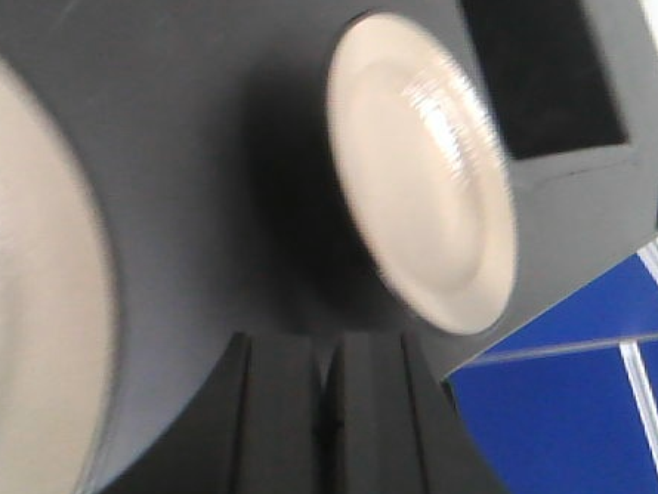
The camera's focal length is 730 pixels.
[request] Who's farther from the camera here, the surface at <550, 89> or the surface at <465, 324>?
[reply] the surface at <550, 89>
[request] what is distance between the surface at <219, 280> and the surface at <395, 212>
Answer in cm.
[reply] ~14.6 centimeters
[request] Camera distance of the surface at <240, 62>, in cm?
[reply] ~42.9 centimeters
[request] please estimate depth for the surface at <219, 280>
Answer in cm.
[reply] ~37.1 centimeters
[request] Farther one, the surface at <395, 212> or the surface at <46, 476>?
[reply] the surface at <395, 212>
